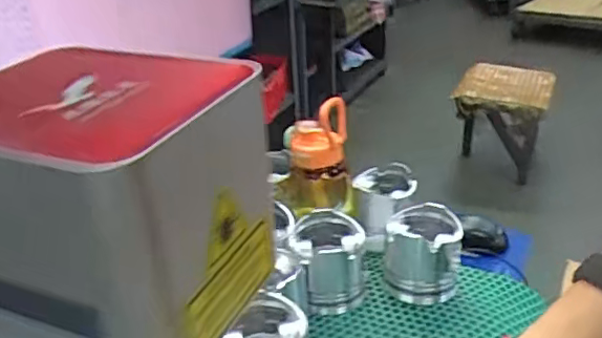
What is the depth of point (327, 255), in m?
0.689
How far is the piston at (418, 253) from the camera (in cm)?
73.6
